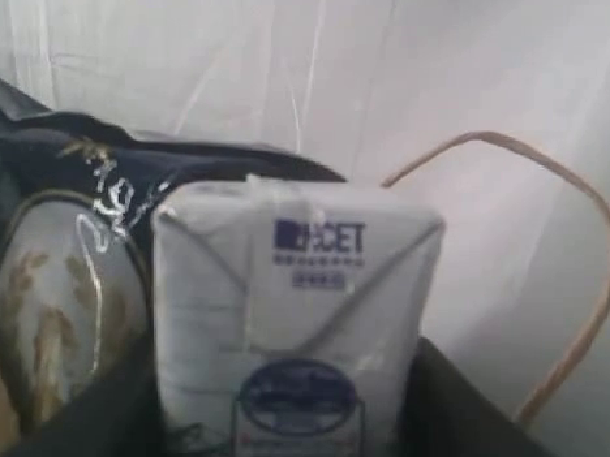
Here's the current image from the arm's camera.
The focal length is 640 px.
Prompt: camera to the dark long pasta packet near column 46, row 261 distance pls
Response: 5.0 in

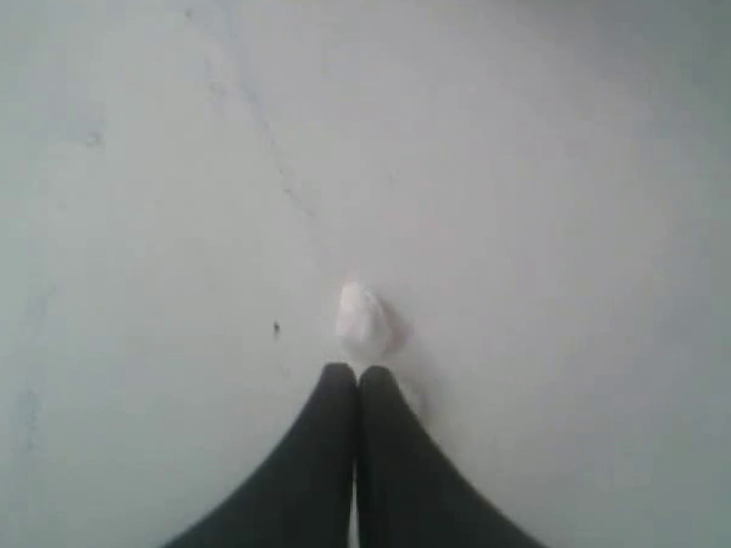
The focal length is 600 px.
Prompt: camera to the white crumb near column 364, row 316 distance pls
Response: 8.4 in

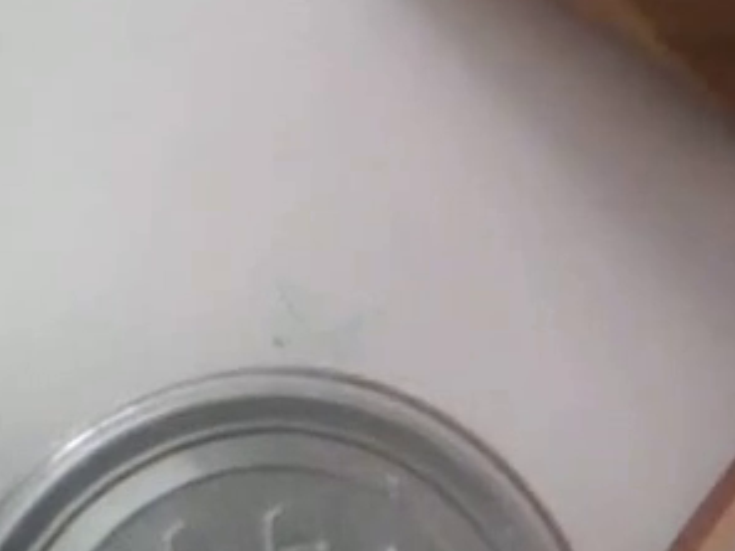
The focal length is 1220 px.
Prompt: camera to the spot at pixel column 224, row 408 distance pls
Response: 5.3 in

